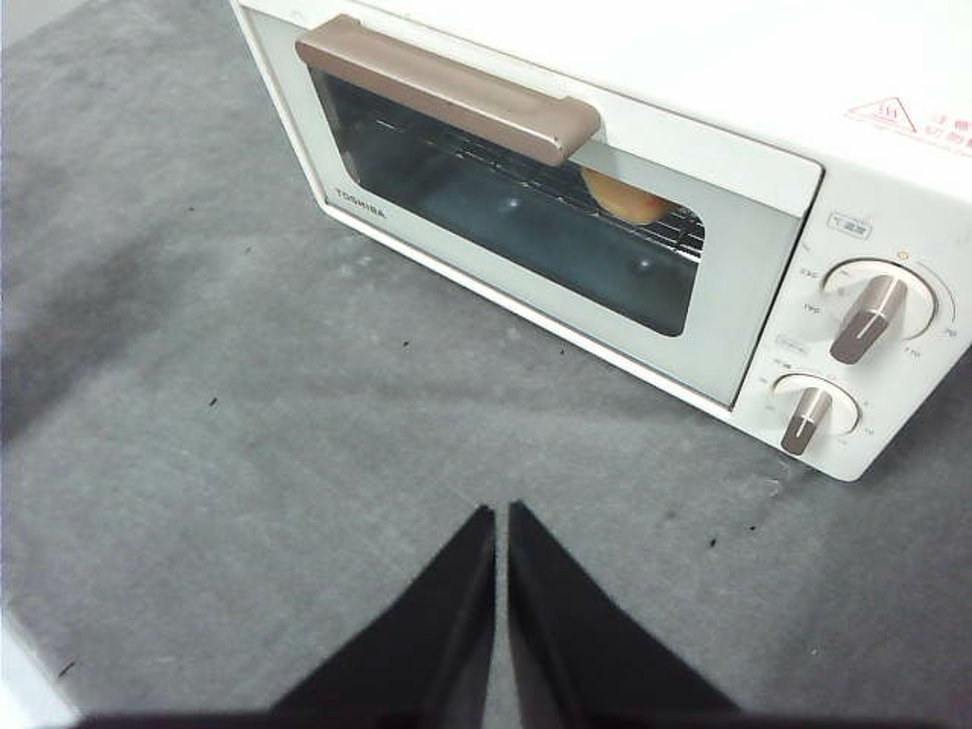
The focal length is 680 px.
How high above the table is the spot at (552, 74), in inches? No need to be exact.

Its height is 8 inches.

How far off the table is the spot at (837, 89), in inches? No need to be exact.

Its height is 8 inches.

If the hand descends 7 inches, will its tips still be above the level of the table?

Yes.

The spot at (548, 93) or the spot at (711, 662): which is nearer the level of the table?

It's the spot at (711, 662).

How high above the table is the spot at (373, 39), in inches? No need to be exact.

Its height is 7 inches.

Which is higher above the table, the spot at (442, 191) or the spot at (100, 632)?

It's the spot at (442, 191).

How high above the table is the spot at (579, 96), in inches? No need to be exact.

Its height is 8 inches.

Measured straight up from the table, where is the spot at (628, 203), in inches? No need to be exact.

Its height is 5 inches.

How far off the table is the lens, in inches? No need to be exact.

The camera is at 14 inches.

